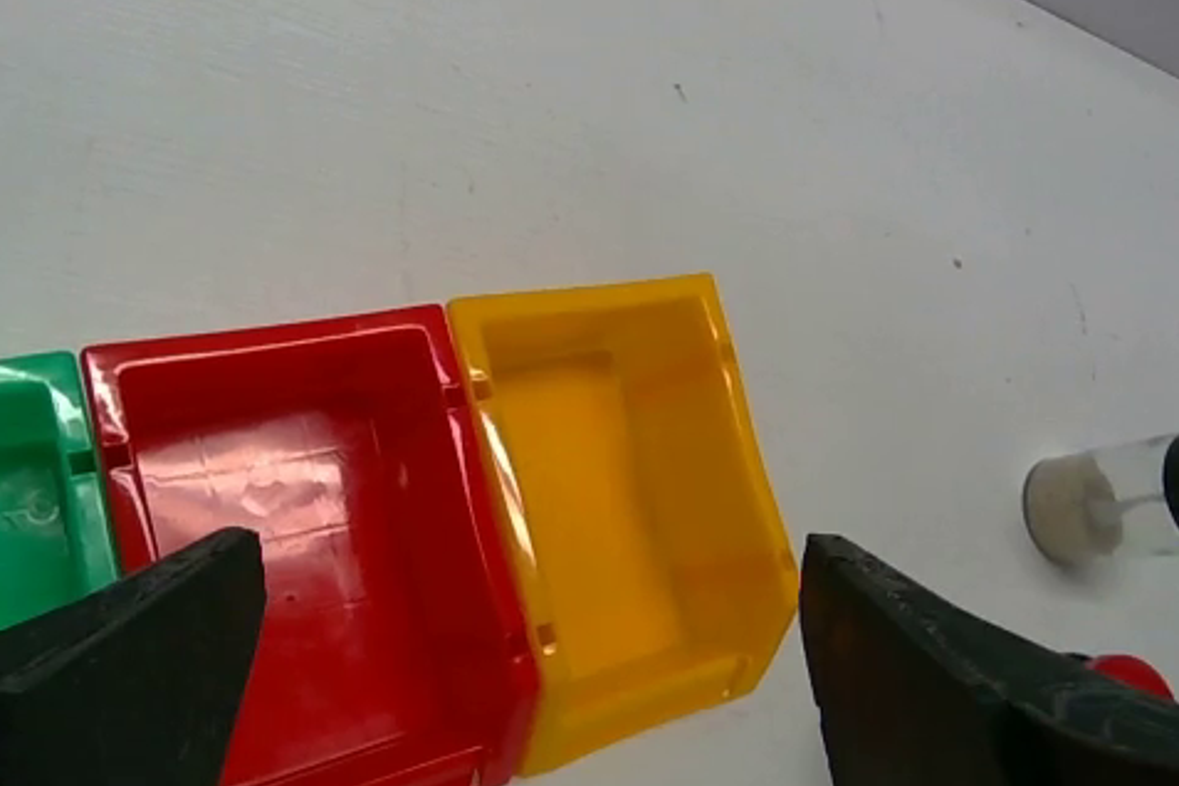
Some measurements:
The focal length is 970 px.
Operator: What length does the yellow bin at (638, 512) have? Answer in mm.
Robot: about 178 mm
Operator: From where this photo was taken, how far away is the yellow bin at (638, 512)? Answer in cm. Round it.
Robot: about 45 cm
